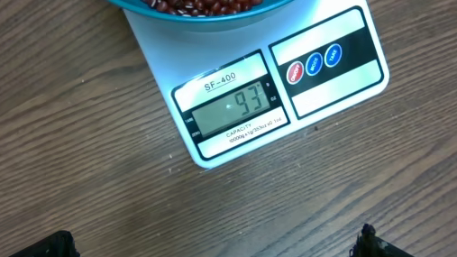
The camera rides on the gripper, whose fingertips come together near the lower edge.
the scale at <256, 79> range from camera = 20.2 centimetres
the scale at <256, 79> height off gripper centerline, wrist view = up: 2.4 centimetres
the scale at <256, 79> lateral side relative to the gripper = right
